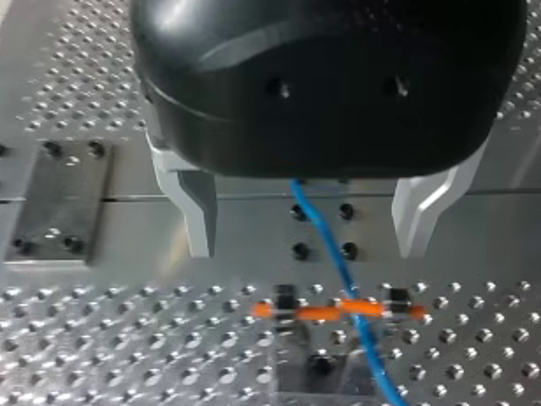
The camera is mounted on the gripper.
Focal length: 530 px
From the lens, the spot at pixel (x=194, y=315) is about 303 mm away.
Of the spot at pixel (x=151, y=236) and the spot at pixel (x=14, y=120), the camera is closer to the spot at pixel (x=151, y=236).
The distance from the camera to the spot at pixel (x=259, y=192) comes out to 355 mm.
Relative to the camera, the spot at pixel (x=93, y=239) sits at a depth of 334 mm.
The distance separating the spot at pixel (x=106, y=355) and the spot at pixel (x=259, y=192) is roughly 139 mm.
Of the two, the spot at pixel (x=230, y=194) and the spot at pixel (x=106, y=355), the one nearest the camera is the spot at pixel (x=106, y=355).
